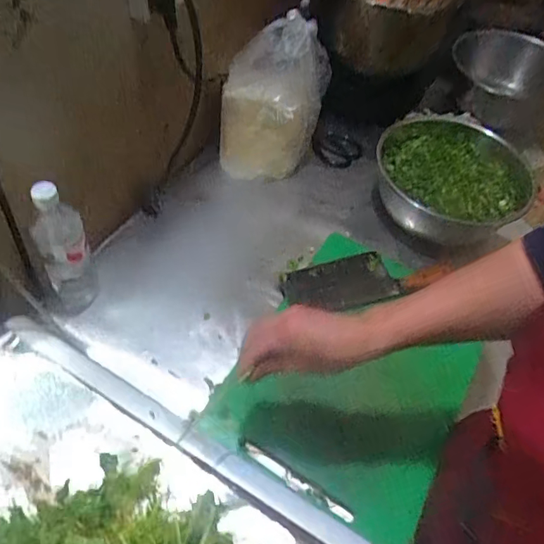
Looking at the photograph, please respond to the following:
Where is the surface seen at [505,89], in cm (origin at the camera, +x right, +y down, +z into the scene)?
(55.7, -43.5, 117.1)

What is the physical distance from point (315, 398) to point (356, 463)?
4.21 inches

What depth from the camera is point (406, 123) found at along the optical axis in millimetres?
1003

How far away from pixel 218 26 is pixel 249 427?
657 mm

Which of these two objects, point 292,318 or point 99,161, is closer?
point 292,318

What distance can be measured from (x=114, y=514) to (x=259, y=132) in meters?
0.711

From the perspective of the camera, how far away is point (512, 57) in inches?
46.30

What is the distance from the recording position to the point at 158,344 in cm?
77.3

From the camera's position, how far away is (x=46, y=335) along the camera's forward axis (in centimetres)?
69.5

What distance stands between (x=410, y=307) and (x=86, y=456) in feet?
1.376

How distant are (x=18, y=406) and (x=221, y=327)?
12.50 inches

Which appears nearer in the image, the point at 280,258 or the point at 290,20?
the point at 290,20

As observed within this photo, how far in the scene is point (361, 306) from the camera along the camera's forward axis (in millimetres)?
836

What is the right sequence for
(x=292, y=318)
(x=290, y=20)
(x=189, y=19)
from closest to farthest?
(x=292, y=318)
(x=189, y=19)
(x=290, y=20)

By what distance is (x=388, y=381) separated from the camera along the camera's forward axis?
29.17 inches

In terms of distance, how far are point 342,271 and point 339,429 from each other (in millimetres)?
281

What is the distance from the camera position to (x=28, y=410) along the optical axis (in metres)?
0.599

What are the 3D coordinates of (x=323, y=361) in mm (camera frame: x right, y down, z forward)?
(57, 99, 540)

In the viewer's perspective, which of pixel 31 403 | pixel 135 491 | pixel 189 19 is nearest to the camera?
pixel 135 491

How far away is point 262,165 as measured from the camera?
0.978m

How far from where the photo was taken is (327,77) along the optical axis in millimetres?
950

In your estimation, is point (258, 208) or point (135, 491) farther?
point (258, 208)

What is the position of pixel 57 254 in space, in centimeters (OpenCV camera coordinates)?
(-31.1, -2.5, 70.2)
